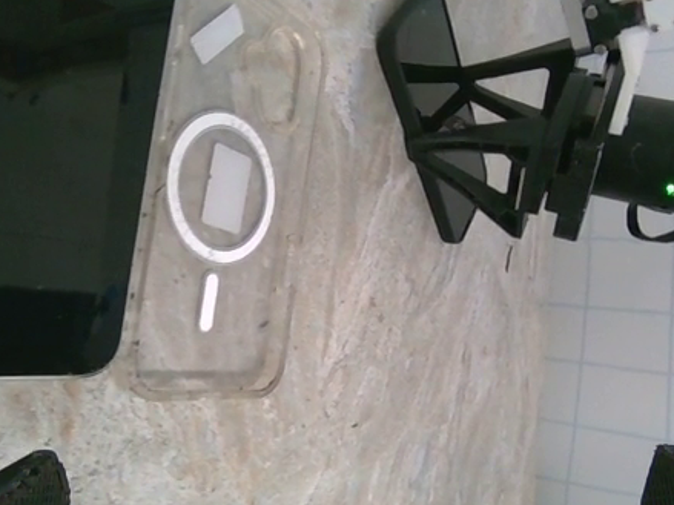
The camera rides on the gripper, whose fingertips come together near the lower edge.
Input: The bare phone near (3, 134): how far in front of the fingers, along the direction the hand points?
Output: Roughly 77mm.
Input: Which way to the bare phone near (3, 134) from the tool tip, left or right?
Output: Left, as far as I can tell.
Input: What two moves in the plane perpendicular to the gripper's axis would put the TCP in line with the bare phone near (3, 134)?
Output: Move the gripper 86mm to the left and 36mm up.
